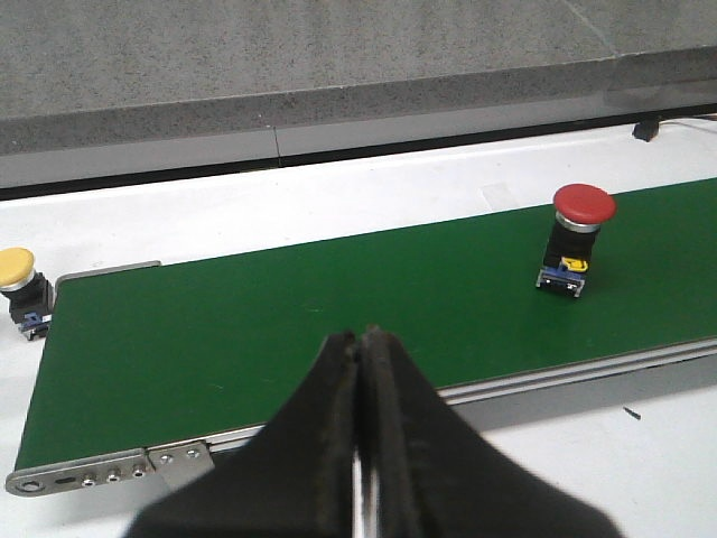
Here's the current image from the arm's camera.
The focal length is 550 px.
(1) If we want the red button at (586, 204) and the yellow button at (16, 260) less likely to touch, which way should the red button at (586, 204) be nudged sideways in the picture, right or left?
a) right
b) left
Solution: a) right
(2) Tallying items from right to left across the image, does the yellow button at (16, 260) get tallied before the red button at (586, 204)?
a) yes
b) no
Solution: b) no
